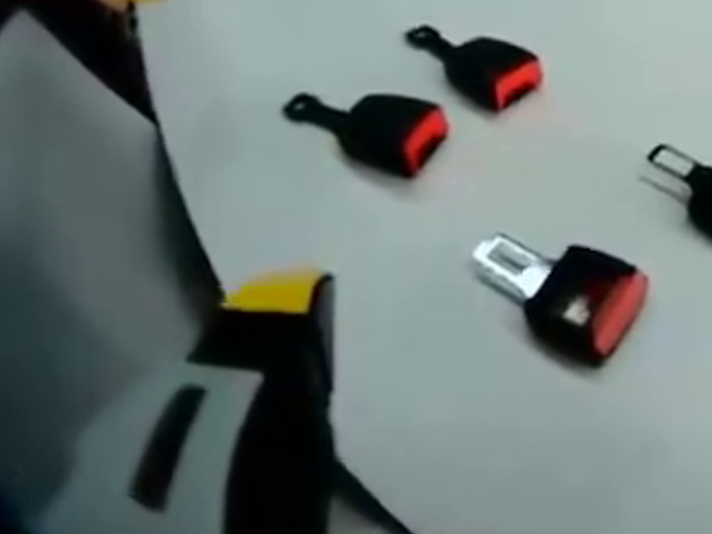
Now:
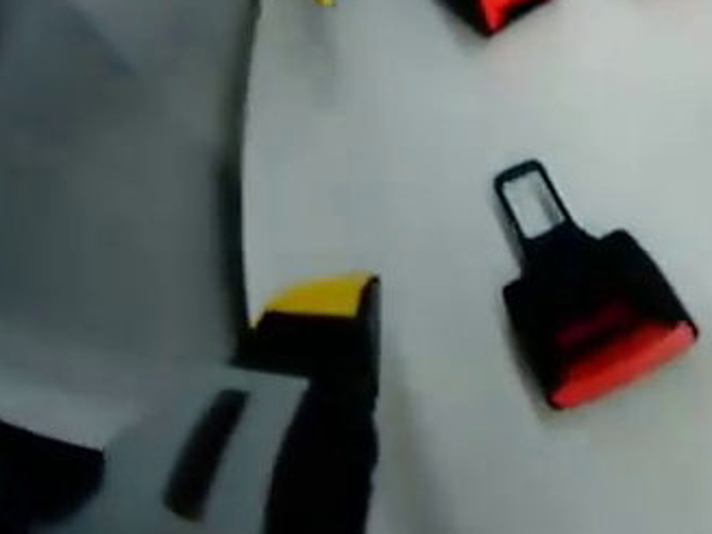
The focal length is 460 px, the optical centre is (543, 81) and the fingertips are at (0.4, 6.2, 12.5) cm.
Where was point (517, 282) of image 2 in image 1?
[530, 299]
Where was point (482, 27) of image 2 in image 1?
[406, 172]
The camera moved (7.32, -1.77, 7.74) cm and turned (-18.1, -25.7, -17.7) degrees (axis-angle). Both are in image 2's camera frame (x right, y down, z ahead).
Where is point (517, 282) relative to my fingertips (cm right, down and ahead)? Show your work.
Match in image 1: (530, 299)
Lens distortion: noticeable, but triangulation still works here
With the camera's turn undone = (530, 299) rotated by (18.1, 25.7, 17.7) degrees = (693, 166)
Shift in x = 693 − 517 = 176 px
Pixels from centre = 693 − 543 = 150 px
Depth = (focal length × move right − pixels from centre × move ahead) ÷ shift = (460 × 7.32 − 150 × 7.74) ÷ 176 = (3367.2 − 1161) ÷ 176 = 2206.2 ÷ 176 = 12.5 cm
Right of the camera ≈ -0.8 cm
Down from the camera ≈ 5.9 cm
From the fingertips = (right, down, depth) − fingertips = (-0.8, 5.9, 12.5) − (0.4, 6.2, 12.5) = (-1.2, -0.3, 0.0) cm
If I closed now, would that point be between the fingertips? yes
